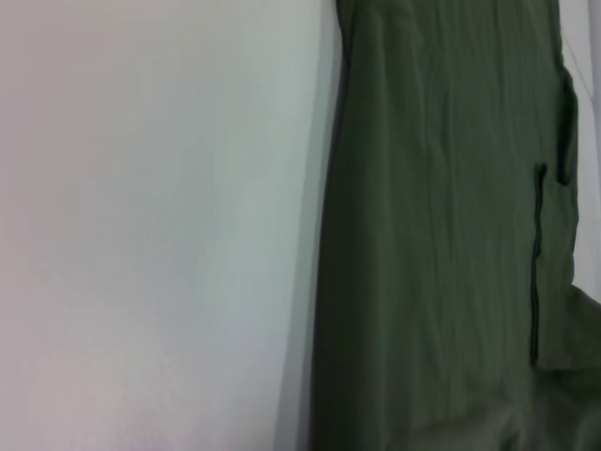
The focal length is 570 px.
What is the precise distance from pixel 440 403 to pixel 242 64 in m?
0.18

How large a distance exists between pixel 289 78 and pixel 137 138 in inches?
2.97

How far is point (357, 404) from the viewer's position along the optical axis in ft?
0.63

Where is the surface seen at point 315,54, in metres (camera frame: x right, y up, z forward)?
(0.008, 0.066, 0.216)

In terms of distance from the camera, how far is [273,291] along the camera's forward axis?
180 mm

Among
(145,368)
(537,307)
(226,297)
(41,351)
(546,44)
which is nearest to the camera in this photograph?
(41,351)

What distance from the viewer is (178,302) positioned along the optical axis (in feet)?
0.48

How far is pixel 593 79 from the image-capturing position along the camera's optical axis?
0.93 m

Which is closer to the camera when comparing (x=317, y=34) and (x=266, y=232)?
(x=266, y=232)

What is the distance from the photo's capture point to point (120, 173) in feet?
0.44

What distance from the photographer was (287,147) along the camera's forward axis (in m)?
0.19

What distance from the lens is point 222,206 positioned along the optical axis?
0.16 metres

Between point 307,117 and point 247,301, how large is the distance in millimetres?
74

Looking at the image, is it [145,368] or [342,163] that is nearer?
[145,368]

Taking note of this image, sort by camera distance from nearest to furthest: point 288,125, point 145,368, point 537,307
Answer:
point 145,368 → point 288,125 → point 537,307

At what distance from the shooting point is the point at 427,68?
296mm

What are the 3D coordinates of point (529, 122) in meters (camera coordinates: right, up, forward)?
(0.197, 0.089, 0.484)

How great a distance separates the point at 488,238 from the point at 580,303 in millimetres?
202

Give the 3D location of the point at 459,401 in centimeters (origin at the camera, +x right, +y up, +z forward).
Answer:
(8.3, -8.7, 29.0)

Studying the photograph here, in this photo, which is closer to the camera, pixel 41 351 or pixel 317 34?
pixel 41 351

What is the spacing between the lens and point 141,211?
0.455 feet

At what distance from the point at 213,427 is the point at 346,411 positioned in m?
0.05

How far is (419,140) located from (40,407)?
21.2 centimetres
